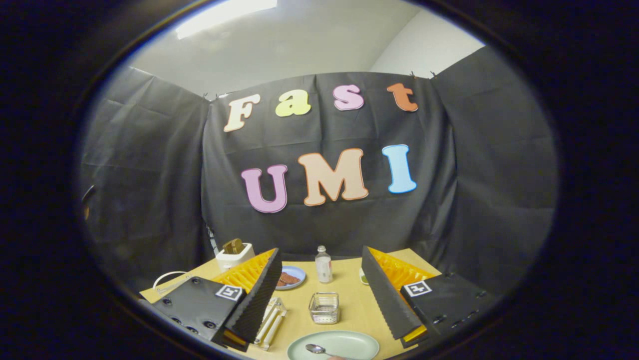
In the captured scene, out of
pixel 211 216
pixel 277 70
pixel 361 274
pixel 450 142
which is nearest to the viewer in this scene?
pixel 361 274

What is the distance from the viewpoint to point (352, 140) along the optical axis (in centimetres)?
95.8

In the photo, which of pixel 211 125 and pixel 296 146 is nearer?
pixel 296 146

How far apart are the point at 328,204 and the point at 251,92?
1272mm

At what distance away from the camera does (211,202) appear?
99.8 cm

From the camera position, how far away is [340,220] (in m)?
0.899

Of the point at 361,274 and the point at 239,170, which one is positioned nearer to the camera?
the point at 361,274

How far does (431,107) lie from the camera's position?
0.927 meters

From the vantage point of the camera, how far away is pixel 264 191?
37.76 inches

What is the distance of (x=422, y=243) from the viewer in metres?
0.807

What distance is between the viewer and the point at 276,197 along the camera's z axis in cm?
94.6

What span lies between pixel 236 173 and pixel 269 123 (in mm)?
457

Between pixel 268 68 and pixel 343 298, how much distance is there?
3387mm

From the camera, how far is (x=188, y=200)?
915mm

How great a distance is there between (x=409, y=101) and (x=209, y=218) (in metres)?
1.838

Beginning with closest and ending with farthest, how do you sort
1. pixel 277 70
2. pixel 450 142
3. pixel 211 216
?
pixel 450 142
pixel 211 216
pixel 277 70

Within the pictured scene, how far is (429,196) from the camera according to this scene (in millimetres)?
845

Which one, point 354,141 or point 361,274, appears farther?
point 354,141

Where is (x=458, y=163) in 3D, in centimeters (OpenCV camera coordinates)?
(93.9, -18.4, 83.0)

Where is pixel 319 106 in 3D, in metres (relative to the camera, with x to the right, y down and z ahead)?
(-0.021, -0.635, 1.014)

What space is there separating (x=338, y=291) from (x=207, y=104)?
1949mm

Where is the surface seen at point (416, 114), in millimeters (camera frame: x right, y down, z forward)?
(693, -607, 952)

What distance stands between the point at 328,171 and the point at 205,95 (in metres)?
1.678
